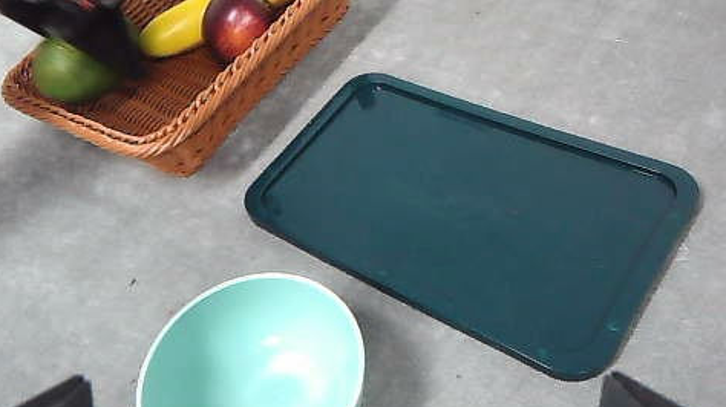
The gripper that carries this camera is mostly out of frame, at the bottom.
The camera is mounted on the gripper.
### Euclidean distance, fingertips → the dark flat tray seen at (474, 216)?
about 33.6 cm

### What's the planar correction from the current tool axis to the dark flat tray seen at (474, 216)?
8.2 cm to the right and 8.1 cm down

